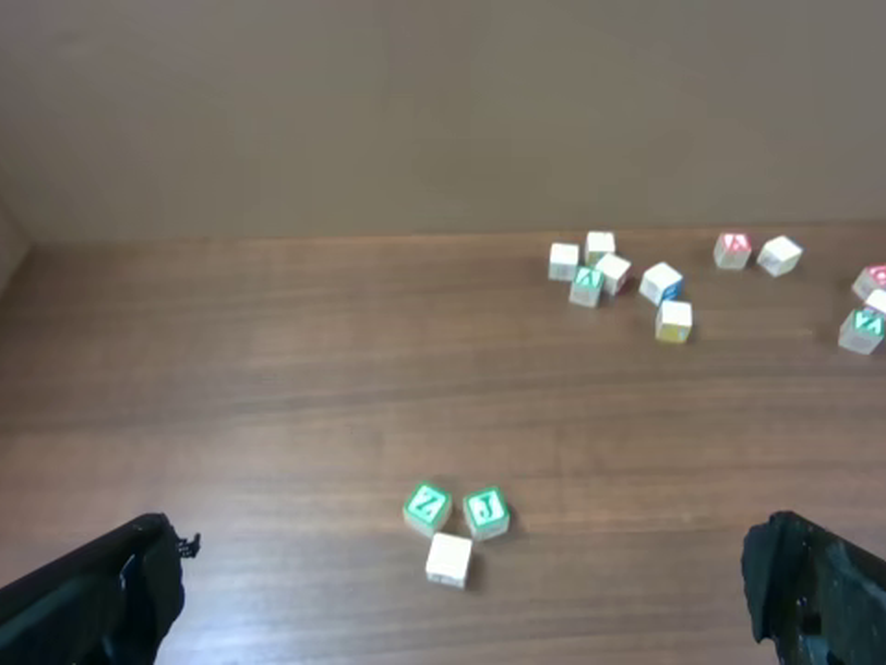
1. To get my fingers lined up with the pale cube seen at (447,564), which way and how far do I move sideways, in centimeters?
1.9 cm left
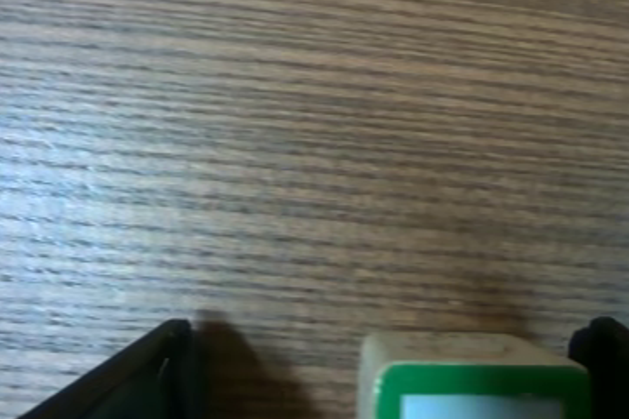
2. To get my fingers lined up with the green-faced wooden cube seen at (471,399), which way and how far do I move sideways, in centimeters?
1.1 cm right
